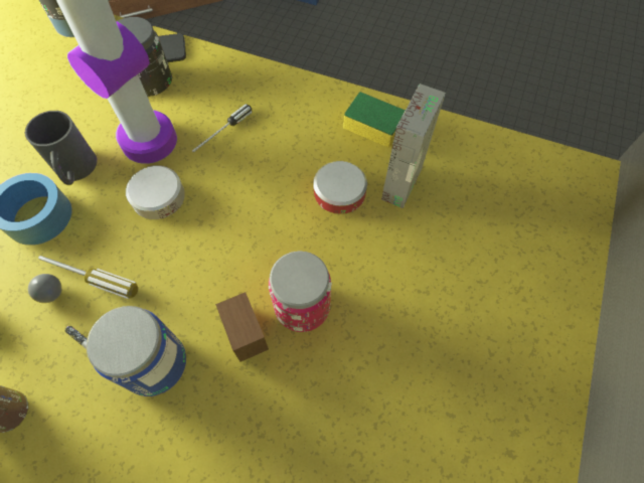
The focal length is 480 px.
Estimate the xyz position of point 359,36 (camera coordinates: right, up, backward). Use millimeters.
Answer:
(177, 960, -2255)

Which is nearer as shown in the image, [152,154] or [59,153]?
[59,153]

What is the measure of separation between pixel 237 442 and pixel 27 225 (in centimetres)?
44.0

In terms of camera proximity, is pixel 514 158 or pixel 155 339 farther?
pixel 514 158

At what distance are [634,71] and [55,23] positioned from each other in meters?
2.30

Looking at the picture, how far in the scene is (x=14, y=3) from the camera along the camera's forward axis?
3.298 ft

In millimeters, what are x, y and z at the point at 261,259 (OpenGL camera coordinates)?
(-93, -27, -737)

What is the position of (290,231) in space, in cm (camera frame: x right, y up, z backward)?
(-5.0, 1.5, -75.9)

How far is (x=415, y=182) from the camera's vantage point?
796mm

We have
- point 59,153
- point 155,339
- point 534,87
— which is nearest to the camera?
point 155,339

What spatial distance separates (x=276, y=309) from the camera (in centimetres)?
64.1

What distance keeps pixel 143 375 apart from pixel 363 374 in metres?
0.28

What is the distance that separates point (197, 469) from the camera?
1.982ft

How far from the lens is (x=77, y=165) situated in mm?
778

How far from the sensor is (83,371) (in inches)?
25.95

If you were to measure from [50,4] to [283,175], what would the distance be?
0.56m

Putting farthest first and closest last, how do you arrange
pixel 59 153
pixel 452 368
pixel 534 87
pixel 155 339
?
1. pixel 534 87
2. pixel 59 153
3. pixel 452 368
4. pixel 155 339

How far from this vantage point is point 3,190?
2.416 ft

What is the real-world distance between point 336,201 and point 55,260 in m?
0.44

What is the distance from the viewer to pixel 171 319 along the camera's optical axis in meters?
0.69

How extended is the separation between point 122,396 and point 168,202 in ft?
0.94

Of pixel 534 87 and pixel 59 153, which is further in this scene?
pixel 534 87

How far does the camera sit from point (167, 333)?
58.7 centimetres
